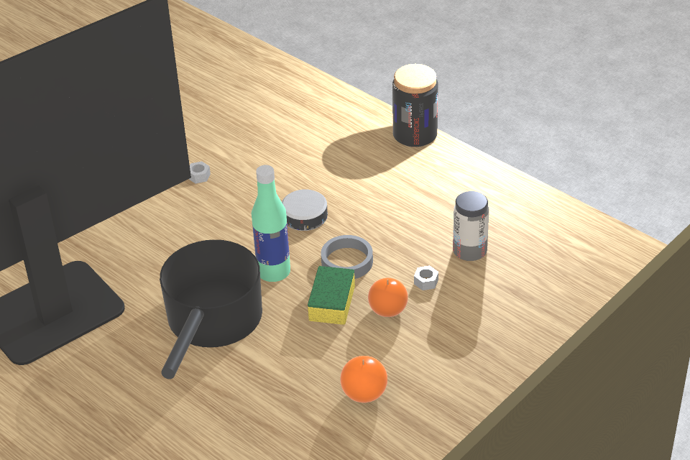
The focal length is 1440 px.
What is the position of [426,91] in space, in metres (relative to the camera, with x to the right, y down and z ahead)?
(0.155, -0.263, 2.740)

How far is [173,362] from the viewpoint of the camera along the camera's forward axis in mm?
2249

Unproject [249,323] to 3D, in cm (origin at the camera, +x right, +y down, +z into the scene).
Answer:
(-16.2, 15.9, 244.4)

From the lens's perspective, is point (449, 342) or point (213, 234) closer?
point (449, 342)

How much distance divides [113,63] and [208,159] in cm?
54.2

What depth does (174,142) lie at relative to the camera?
2476 mm

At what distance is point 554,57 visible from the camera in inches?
160.06

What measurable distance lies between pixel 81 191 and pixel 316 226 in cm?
46.3

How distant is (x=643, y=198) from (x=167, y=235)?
1439 millimetres

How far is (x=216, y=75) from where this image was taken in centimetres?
302.6

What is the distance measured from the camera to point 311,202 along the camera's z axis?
2657mm

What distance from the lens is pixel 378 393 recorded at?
2304 mm

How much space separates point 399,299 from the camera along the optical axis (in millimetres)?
2441

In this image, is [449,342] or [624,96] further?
[624,96]

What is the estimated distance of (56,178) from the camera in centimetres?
235.1

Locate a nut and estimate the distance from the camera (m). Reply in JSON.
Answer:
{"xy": [425, 273], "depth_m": 2.543}

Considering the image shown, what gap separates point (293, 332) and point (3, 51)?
42.62 inches
